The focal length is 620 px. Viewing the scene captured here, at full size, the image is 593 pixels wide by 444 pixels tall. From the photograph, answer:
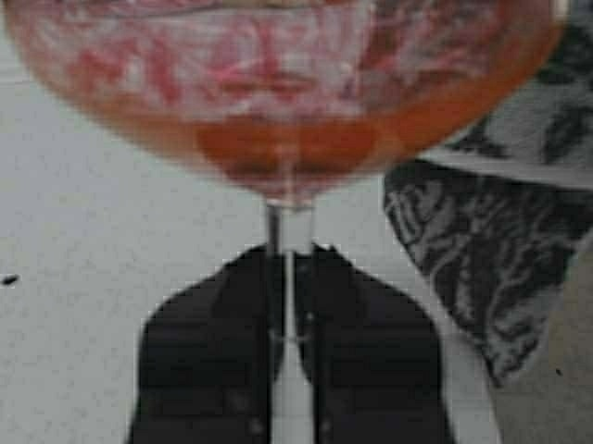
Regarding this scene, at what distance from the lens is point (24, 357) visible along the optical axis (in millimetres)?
268

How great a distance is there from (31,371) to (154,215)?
14.7 cm

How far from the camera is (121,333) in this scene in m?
0.285

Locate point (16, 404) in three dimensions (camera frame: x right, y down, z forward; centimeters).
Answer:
(-11.2, 6.5, 24.5)

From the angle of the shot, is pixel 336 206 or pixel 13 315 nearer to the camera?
pixel 13 315

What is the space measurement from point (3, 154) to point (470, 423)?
38.9cm

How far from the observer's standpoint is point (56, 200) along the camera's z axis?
40.1 cm

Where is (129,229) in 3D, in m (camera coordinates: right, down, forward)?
(-0.102, -0.007, 0.371)

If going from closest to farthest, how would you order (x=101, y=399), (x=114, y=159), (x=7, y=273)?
(x=101, y=399) → (x=7, y=273) → (x=114, y=159)

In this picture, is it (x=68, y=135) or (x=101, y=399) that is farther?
(x=68, y=135)

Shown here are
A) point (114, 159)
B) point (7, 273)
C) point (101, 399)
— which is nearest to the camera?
point (101, 399)

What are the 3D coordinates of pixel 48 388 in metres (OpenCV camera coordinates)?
(-0.103, 0.061, 0.253)

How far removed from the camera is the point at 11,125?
20.55 inches

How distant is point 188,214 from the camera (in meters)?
0.392

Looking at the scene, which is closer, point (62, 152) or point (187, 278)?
point (187, 278)

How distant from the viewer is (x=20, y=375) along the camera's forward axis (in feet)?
0.849

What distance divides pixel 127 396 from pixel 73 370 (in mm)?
30

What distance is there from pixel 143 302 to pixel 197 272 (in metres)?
0.038

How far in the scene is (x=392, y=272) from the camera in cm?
34.3

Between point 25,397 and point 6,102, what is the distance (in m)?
0.416

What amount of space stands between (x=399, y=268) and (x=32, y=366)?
193 millimetres

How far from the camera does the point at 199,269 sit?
336 millimetres

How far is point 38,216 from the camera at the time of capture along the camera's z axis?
38.1cm
